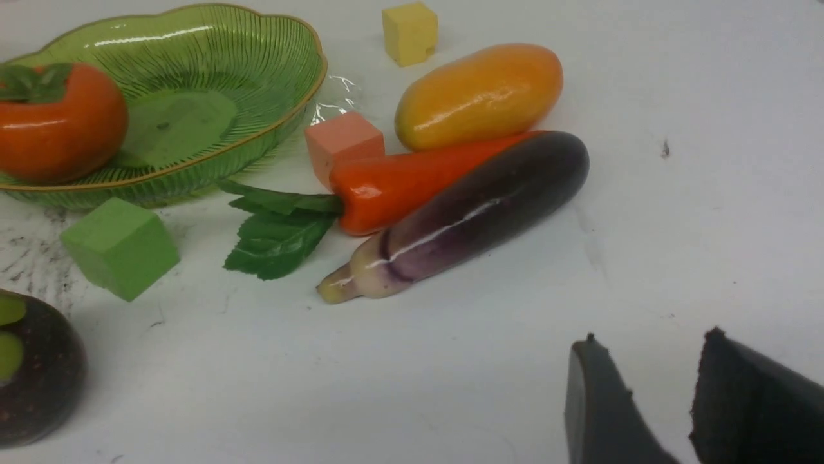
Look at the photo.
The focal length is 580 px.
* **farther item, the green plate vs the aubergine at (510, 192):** green plate
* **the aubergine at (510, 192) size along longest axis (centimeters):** 16.1
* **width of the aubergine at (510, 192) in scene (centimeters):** 3.6
